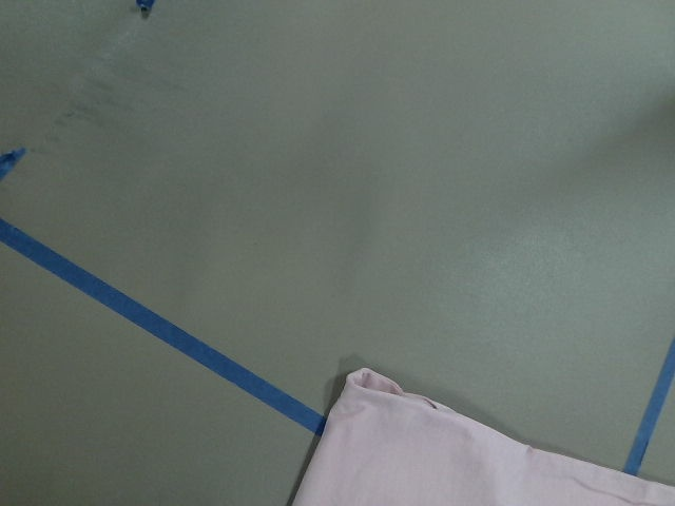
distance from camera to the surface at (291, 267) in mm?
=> 281
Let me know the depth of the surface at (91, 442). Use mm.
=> 247
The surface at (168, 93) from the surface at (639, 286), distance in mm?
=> 320
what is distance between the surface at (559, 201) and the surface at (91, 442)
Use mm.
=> 308
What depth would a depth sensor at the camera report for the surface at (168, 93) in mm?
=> 285
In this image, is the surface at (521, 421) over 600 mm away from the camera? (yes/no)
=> No
